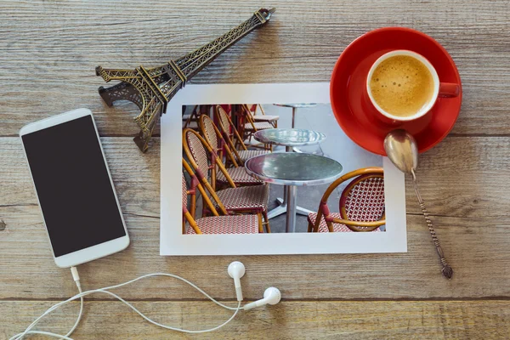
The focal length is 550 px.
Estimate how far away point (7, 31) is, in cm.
52.9
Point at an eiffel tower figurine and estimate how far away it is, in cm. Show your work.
Location: (167, 78)
Edge pixels: (108, 105), (274, 8)
Span in the image = √((274 - 108)² + (105 - 8)²) = 192 px
Physical span ≈ 17.9 cm
Distance = focal length × physical span / span in the image = 550 × 17.9 / 192 = 51.3 cm
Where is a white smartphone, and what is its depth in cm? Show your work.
Location: (74, 187)
Edge pixels: (53, 116), (94, 258)
Span in the image = √((94 - 53)² + (258 - 116)²) = 148 px
Physical span ≈ 14.1 cm
Distance = focal length × physical span / span in the image = 550 × 14.1 / 148 = 52.4 cm
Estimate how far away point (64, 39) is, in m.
0.527
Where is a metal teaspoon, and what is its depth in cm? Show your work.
Location: (408, 165)
Edge pixels: (394, 131), (450, 277)
Span in the image = √((450 - 394)² + (277 - 131)²) = 156 px
Physical span ≈ 14.3 cm
Distance = focal length × physical span / span in the image = 550 × 14.3 / 156 = 50.4 cm
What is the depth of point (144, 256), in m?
0.522
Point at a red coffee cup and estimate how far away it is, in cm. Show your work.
Location: (427, 105)
Edge pixels: (364, 91), (459, 86)
Span in the image = √((459 - 364)² + (91 - 86)²) = 95 px
Physical span ≈ 8.4 cm
Distance = focal length × physical span / span in the image = 550 × 8.4 / 95 = 48.6 cm
